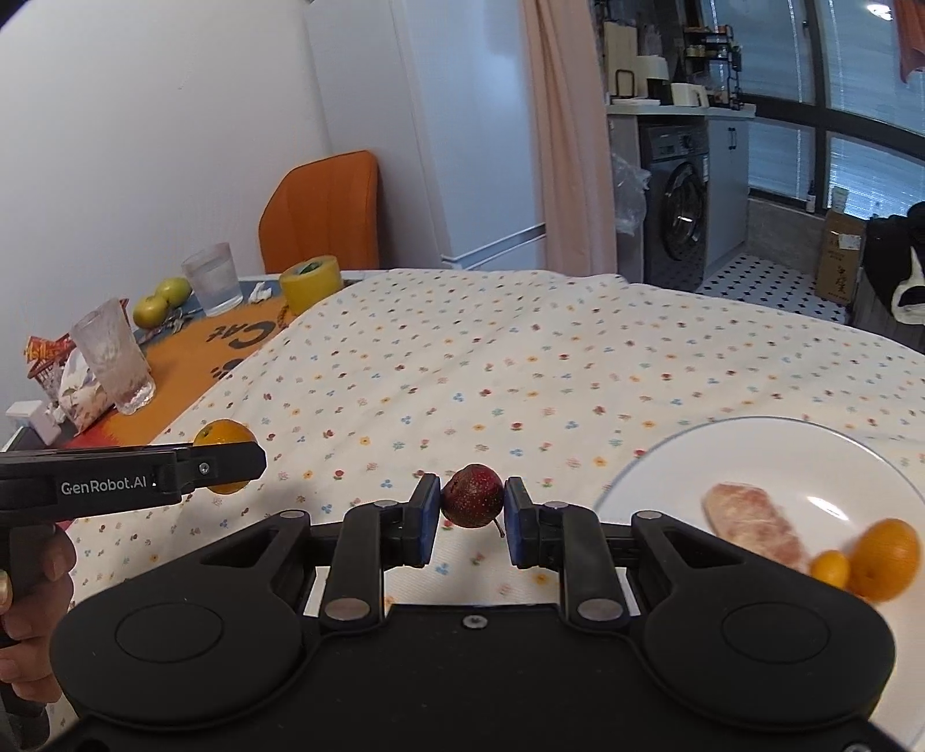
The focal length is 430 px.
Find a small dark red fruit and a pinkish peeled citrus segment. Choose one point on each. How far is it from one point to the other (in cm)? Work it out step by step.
Small dark red fruit: at (473, 495), depth ~ 12.9 cm
Pinkish peeled citrus segment: at (758, 527), depth ~ 16.8 cm
Offset across the image ~ 14.2 cm
Depth offset = 16.8 - 12.9 = 3.9 cm
Distance = sqrt(offset across the image**2 + depth offset**2) = sqrt(14.2**2 + 3.9**2) = 14.7 cm
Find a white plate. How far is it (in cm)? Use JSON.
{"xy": [752, 457], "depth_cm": 19.6}
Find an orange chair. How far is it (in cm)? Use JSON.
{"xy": [324, 209], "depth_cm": 107.6}
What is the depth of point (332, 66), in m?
0.937
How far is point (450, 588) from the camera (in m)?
0.201
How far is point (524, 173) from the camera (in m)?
1.038
